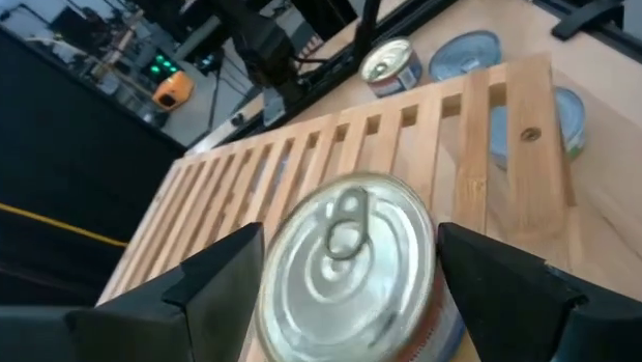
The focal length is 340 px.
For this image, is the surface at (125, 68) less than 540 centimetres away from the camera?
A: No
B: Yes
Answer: B
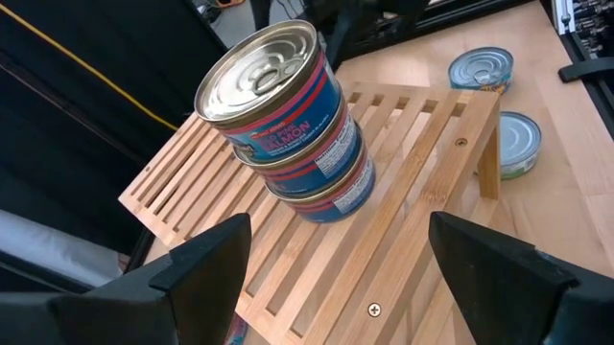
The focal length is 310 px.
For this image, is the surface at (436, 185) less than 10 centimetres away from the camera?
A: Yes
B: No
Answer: B
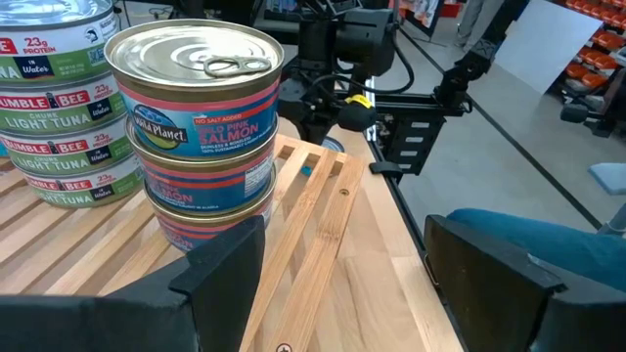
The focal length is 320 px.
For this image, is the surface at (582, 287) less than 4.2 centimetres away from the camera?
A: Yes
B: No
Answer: B
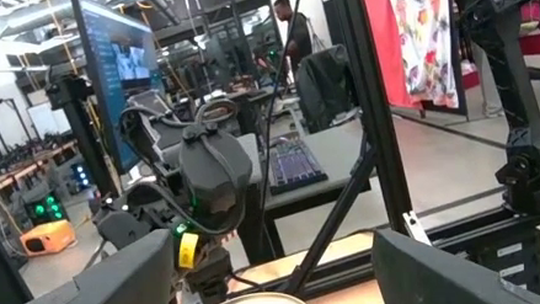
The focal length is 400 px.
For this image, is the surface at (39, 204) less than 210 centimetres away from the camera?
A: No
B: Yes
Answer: A
